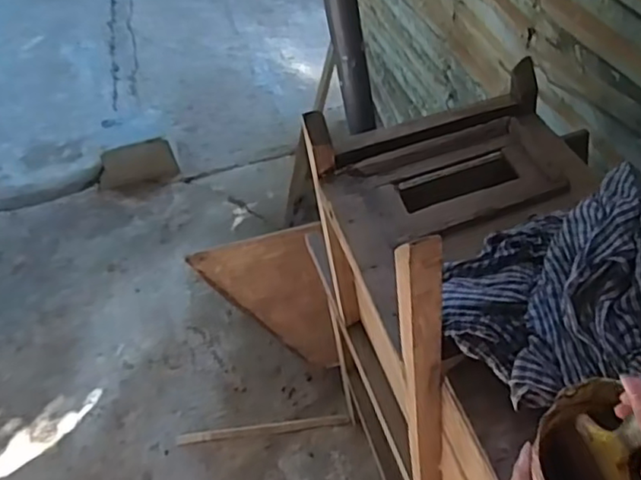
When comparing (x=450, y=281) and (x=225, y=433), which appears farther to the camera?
(x=225, y=433)

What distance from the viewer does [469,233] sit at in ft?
2.500

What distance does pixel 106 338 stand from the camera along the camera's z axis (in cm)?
202.2

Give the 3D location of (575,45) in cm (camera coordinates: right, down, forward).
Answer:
(43.6, -33.5, 94.8)

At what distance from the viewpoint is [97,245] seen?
235.2 cm

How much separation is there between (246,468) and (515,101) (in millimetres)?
1178

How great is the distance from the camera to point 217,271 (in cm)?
147.4

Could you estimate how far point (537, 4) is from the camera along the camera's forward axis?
1020 mm

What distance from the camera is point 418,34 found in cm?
184.7

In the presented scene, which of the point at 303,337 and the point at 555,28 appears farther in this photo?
the point at 303,337

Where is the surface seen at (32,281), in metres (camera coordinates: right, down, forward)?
(-0.947, 0.128, 2.287)

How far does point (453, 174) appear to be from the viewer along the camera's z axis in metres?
0.843

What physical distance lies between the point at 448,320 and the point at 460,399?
0.312 feet

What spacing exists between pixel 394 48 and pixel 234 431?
4.565 ft

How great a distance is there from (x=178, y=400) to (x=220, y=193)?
914 millimetres

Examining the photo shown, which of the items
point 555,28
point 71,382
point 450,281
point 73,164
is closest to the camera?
point 450,281

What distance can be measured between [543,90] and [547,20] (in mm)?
193

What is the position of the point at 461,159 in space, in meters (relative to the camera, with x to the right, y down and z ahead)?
(0.205, -0.116, 0.841)

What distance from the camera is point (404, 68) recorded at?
211.0 cm

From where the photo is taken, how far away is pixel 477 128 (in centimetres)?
85.3

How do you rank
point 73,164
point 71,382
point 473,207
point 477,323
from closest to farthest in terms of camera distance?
point 477,323 → point 473,207 → point 71,382 → point 73,164

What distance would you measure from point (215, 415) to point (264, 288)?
0.480 metres

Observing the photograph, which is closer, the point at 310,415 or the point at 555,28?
the point at 555,28
